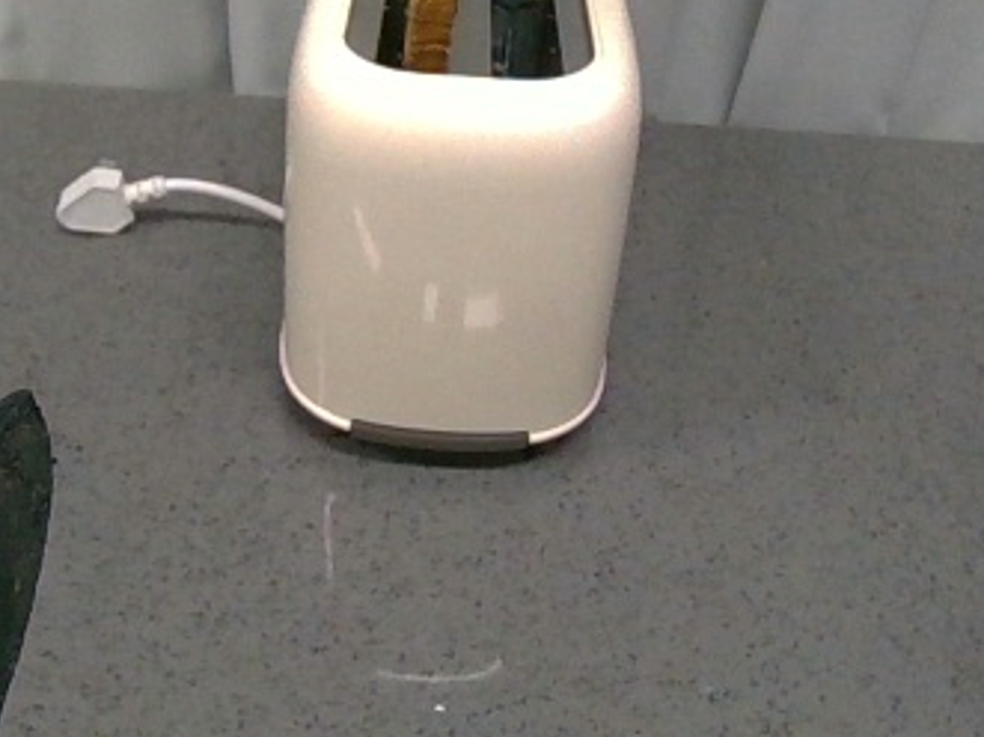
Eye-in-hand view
[INFO] the toaster at <459, 185> approach depth from the fingertips: 28 cm
